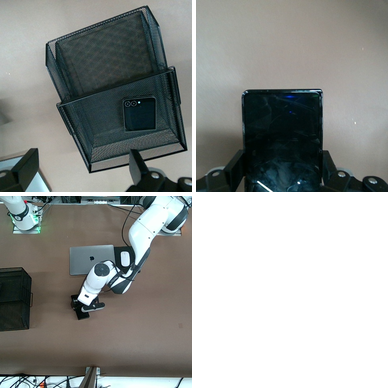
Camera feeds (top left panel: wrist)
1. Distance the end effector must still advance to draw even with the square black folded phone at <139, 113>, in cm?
17.7 centimetres
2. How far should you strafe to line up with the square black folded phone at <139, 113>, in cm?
10.9 centimetres to the right
